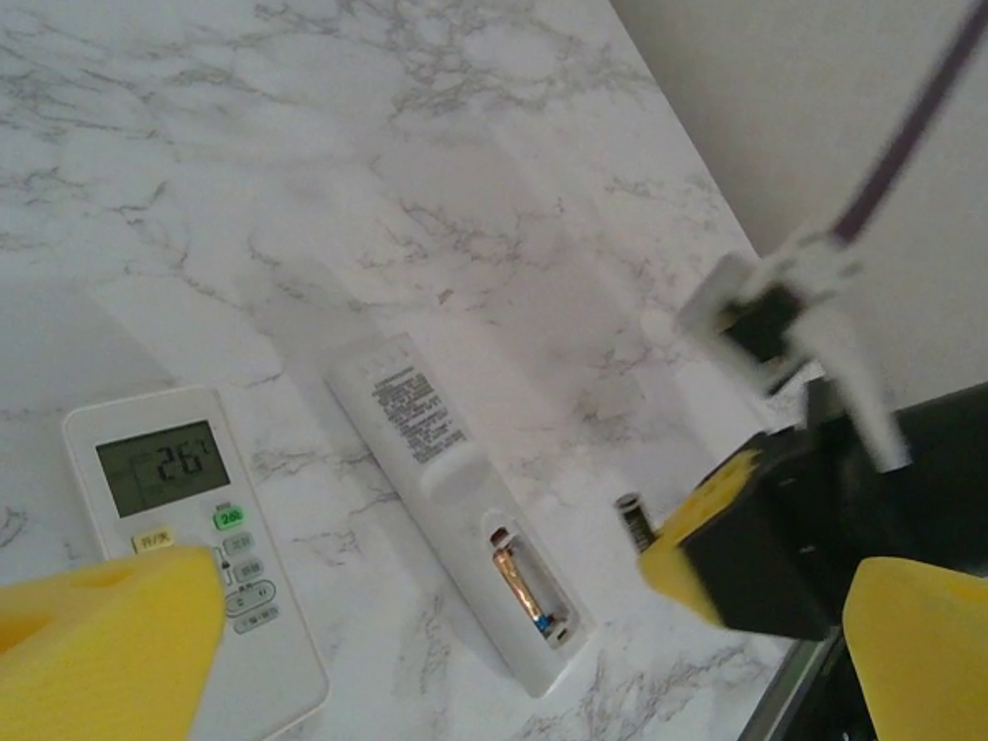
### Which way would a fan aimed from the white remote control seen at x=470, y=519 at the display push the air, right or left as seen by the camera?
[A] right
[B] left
B

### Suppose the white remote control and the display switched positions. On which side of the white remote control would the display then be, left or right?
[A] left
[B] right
B

